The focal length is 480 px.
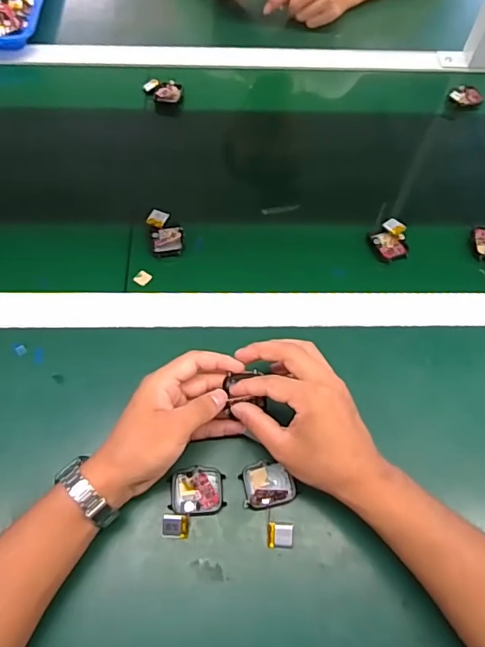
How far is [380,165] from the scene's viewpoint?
3.438 feet

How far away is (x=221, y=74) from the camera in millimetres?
1062

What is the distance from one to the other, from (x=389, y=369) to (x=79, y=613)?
1.120ft

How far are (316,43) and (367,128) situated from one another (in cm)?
30.0

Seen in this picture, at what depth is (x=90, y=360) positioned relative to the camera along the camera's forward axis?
46.1 cm

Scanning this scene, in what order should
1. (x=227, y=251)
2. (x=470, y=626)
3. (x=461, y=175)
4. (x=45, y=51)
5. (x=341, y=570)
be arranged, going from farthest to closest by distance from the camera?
(x=461, y=175)
(x=45, y=51)
(x=227, y=251)
(x=341, y=570)
(x=470, y=626)

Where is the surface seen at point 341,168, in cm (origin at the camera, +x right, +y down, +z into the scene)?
(22.4, -34.9, 107.8)

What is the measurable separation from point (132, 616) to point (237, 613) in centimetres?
8.1

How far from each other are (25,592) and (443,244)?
1.708 feet

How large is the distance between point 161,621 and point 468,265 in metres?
0.471

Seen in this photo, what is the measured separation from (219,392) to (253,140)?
2.686 feet

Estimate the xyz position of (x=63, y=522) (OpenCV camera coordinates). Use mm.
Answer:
(-130, 145, 347)

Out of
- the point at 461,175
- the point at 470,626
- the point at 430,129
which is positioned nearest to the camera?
the point at 470,626

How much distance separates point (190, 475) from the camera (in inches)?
16.39

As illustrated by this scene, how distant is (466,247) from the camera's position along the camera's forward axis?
55.0cm

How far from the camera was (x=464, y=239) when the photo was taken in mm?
552

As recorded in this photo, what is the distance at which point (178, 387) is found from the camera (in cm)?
40.7

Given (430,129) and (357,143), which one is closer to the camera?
(430,129)

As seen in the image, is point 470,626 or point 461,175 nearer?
point 470,626

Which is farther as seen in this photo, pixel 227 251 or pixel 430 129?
pixel 430 129

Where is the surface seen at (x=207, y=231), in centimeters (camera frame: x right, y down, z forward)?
(-4.0, -10.3, 53.7)

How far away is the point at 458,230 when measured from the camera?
554mm

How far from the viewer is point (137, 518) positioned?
403mm
